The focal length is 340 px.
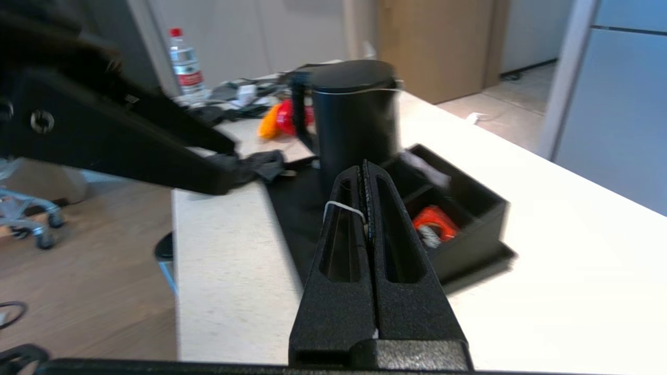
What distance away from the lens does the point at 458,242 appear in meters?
0.337

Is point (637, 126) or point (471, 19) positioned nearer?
point (637, 126)

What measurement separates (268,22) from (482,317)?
192.1 centimetres

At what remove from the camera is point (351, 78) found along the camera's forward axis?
0.433 metres

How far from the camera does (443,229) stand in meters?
0.375

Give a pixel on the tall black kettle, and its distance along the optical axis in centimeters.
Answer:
[357, 120], 42.9 centimeters

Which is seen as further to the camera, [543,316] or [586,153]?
[586,153]

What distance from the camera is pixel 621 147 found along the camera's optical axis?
127.3cm

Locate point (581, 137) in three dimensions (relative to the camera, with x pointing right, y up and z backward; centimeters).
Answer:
(104.5, 22.4, -141.6)

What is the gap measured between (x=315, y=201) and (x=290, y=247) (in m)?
0.110

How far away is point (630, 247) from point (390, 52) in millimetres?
2196

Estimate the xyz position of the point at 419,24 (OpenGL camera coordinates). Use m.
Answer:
(0.572, 1.127, -2.273)

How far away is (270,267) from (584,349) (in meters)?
0.344

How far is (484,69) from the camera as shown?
8.411 feet

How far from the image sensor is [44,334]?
1.415 meters

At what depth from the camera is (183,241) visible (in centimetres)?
50.5

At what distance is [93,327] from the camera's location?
1.409 metres
